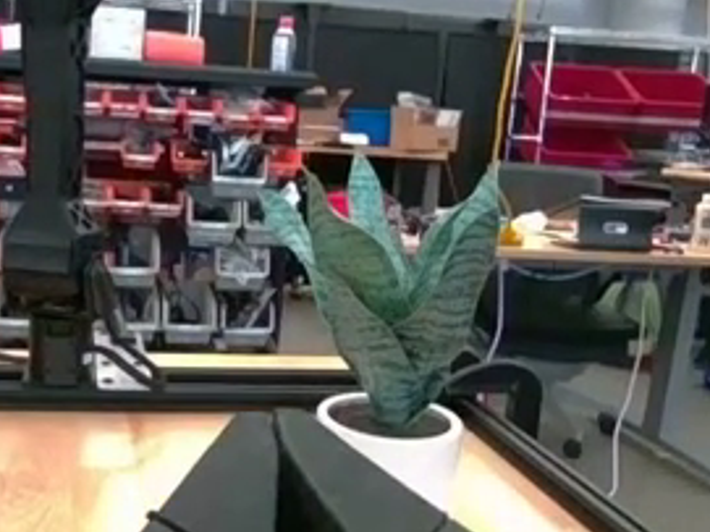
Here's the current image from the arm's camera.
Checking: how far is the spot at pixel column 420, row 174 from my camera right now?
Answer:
490.6 centimetres.
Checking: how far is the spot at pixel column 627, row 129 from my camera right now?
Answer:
485.9 centimetres.
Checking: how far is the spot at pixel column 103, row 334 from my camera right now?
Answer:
78.2 centimetres.
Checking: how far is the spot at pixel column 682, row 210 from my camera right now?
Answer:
306.4 centimetres.
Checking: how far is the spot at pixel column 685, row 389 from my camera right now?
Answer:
326.0 centimetres.
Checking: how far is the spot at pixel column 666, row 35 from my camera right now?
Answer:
548.3 centimetres.
